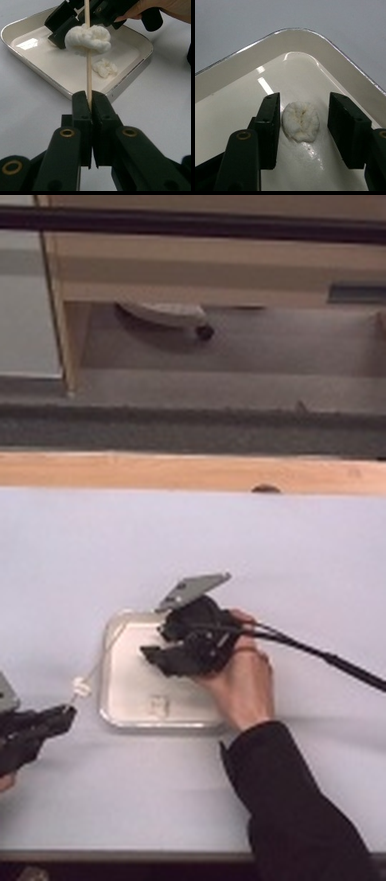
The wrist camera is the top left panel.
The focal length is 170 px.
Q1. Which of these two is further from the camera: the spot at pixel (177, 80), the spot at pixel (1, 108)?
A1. The spot at pixel (177, 80)

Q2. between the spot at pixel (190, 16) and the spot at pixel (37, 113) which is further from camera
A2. The spot at pixel (190, 16)

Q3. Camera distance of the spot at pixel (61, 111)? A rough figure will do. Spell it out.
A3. One hundred fifty-eight millimetres

